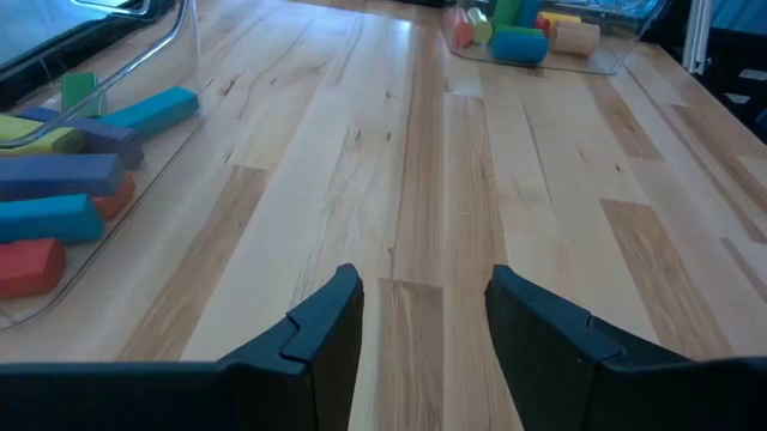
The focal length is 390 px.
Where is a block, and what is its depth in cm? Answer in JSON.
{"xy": [32, 259], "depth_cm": 19.7}
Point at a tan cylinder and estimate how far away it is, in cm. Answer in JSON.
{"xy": [573, 35], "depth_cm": 50.4}
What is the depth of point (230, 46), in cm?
41.1
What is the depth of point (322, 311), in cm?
7.6
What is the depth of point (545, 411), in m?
0.073
